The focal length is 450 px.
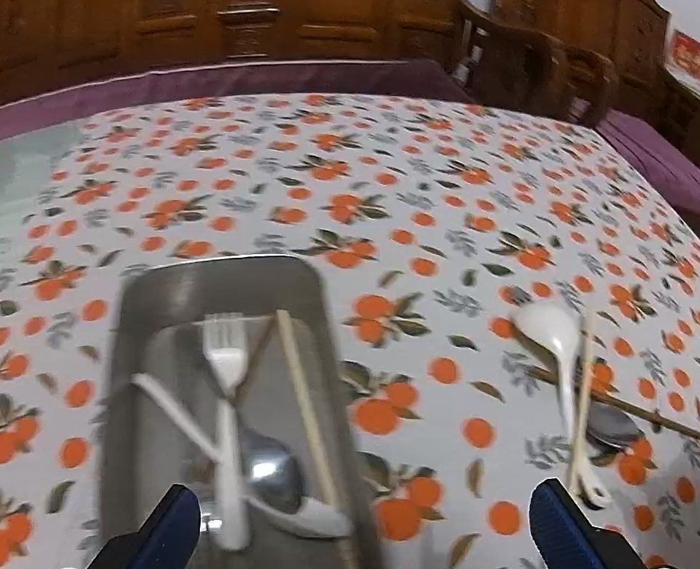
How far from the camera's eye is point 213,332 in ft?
0.950

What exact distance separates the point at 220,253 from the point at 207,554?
233mm

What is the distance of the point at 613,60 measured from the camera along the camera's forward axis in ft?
4.018

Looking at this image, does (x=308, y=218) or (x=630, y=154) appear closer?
(x=308, y=218)

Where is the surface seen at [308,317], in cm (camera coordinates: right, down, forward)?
(-2.7, 2.2, 29.9)

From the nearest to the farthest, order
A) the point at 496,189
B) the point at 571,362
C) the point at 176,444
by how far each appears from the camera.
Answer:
1. the point at 176,444
2. the point at 571,362
3. the point at 496,189

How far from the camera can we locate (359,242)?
380 mm

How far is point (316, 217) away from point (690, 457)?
0.373 m

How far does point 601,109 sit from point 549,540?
0.925 m

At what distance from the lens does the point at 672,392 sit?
299 mm

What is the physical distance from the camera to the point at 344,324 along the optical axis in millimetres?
312

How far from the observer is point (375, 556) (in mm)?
200

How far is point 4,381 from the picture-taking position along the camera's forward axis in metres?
0.248

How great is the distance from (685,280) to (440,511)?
1.374 ft

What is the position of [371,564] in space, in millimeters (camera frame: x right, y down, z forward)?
(10, 141, 197)

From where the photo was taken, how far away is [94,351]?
27.5 cm

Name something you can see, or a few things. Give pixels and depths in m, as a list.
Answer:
- metal tray (132,336): 0.251 m
- metal spoon (272,475): 0.225 m
- pale chopstick (308,424): 0.249 m
- white fork (226,351): 0.277 m

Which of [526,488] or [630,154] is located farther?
[630,154]
